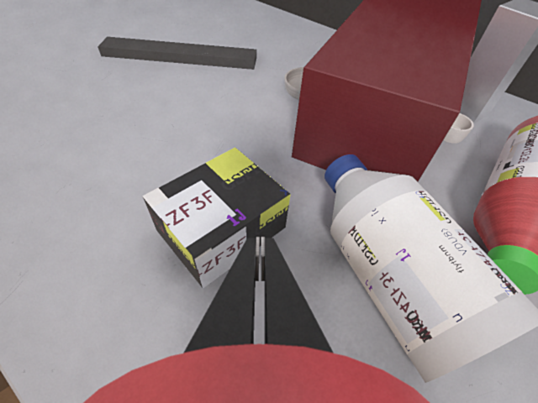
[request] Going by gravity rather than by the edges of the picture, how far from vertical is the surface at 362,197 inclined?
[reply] approximately 53 degrees
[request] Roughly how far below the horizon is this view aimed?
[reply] approximately 51 degrees
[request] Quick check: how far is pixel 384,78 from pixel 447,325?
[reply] approximately 16.7 cm
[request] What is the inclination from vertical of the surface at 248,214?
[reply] approximately 90 degrees
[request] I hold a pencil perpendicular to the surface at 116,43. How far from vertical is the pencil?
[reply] approximately 0 degrees
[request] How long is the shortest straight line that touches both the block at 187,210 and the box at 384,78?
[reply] approximately 6.0 cm
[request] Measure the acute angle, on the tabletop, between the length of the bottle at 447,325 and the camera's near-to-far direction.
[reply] approximately 26 degrees
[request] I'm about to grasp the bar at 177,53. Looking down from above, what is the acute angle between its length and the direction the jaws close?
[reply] approximately 5 degrees
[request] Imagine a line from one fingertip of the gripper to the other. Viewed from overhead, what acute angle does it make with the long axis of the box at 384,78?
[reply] approximately 63 degrees
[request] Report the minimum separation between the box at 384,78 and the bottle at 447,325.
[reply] approximately 1.6 cm
